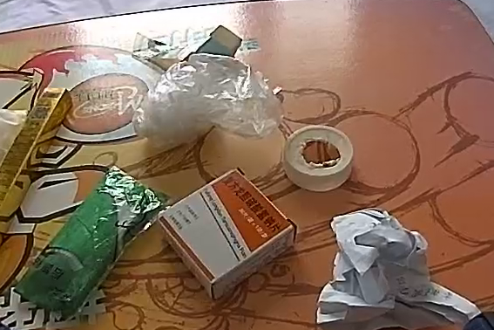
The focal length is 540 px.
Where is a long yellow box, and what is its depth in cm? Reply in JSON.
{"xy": [6, 186], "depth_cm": 29.0}
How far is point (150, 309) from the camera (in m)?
0.250
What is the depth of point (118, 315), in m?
0.249
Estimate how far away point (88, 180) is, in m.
0.306
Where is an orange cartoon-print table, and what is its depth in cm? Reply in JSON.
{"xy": [420, 85], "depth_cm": 34.3}
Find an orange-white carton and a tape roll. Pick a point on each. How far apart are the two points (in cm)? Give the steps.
Orange-white carton: at (228, 230), depth ≈ 25.8 cm
Tape roll: at (320, 155), depth ≈ 30.4 cm
Offset across the image ≈ 6.3 cm
Depth offset = 30.4 − 25.8 = 4.6 cm
Distance = √(offset across the image² + depth offset²) = √(6.3² + 4.6²) = 7.8 cm
